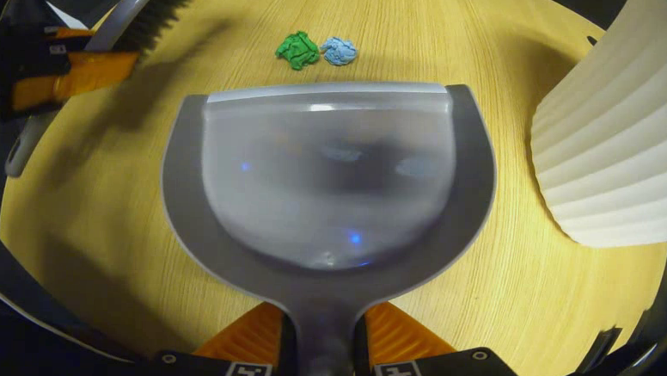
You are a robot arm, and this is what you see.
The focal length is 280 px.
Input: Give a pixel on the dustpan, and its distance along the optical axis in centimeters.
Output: column 327, row 175, 17 cm
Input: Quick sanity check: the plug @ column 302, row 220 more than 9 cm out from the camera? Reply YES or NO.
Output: No plug visible.
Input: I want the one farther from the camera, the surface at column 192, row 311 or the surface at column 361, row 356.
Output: The surface at column 192, row 311.
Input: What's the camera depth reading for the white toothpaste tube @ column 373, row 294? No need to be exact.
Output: Not in the image.
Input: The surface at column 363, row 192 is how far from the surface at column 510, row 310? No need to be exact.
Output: About 17 cm.
